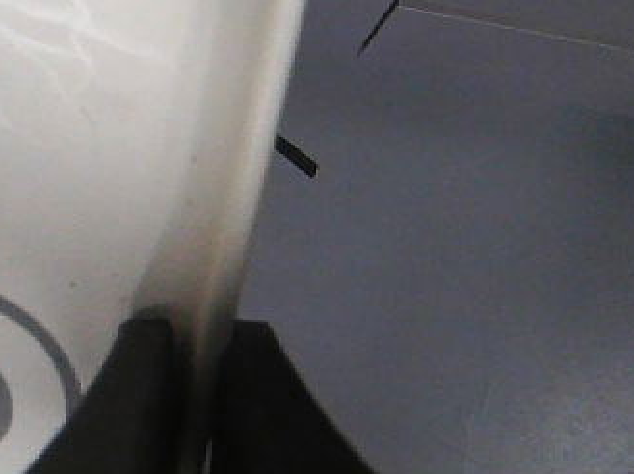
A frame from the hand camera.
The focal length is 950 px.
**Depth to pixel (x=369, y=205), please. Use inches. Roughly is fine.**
42 in

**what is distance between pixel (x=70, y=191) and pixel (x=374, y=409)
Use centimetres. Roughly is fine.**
106 cm

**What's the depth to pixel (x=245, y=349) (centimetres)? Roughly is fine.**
11 cm

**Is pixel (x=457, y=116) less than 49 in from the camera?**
yes

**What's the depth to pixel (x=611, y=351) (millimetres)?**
1104 mm

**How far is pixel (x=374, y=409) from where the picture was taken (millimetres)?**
1162 mm

